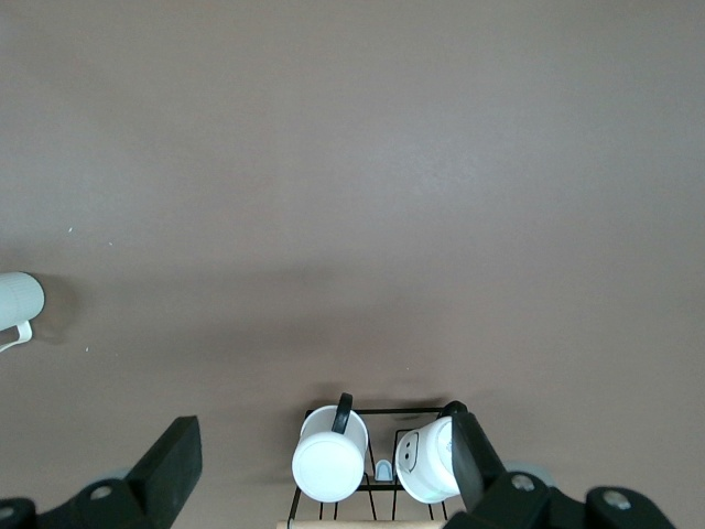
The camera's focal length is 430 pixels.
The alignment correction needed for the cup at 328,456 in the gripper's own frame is 0.7 in to the left and 8.3 in down.
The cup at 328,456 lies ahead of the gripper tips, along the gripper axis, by 13.0 in.
